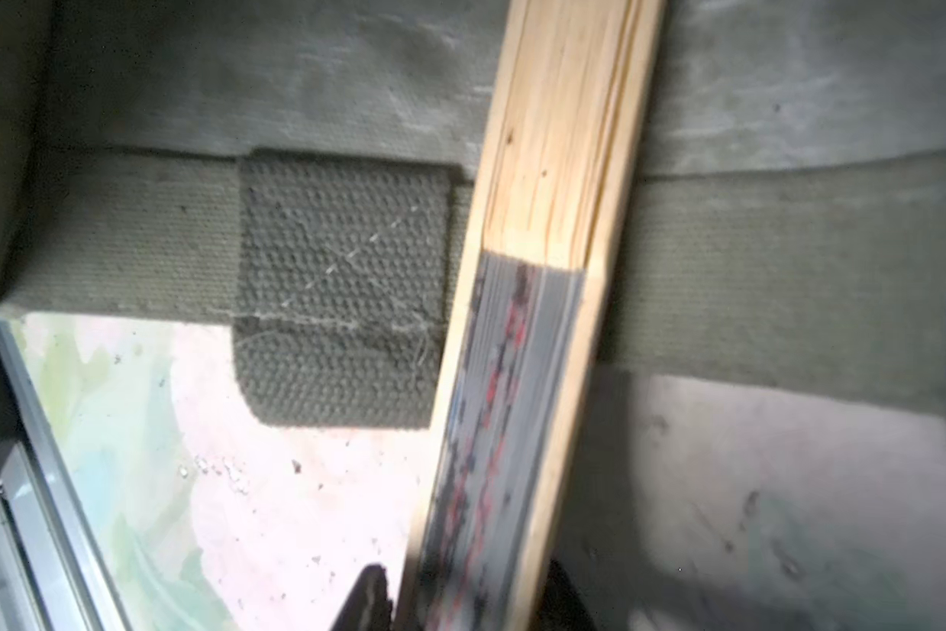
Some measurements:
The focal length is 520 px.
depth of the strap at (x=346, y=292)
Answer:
Roughly 8.6 centimetres.
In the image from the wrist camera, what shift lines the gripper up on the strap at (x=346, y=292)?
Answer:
1.8 centimetres left; 4.9 centimetres up.
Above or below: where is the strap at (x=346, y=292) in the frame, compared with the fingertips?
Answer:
Above.
